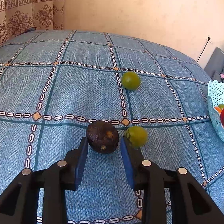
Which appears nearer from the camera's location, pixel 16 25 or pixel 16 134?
pixel 16 134

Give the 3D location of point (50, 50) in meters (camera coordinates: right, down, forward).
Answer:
(-0.149, -0.152, 0.244)

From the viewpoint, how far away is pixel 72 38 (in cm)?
30.7

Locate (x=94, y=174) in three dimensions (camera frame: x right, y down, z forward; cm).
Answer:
(-1.9, 7.0, 12.4)

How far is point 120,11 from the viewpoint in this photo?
2.522ft

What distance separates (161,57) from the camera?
363mm

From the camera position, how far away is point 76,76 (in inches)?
8.17

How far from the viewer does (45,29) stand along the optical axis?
51.2 centimetres

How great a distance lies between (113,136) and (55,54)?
0.23 m

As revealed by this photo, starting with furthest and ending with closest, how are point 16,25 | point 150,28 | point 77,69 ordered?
1. point 150,28
2. point 16,25
3. point 77,69

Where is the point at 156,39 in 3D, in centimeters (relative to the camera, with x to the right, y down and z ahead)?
(44.0, -70.1, 97.7)

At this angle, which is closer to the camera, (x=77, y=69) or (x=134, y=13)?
(x=77, y=69)

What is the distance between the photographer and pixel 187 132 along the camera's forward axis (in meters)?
0.19

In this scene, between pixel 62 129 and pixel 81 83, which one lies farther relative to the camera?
pixel 81 83

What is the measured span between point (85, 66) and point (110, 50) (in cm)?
11.4

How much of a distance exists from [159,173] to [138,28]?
117.0cm

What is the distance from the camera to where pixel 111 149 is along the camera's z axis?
0.13 metres

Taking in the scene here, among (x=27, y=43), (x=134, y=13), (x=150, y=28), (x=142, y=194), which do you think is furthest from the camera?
(x=150, y=28)

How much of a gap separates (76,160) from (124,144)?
4.3 cm

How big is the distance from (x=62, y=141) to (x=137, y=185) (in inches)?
3.97

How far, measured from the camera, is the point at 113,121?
17.3cm

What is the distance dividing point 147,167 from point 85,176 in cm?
7.8

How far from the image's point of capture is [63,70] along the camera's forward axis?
206mm
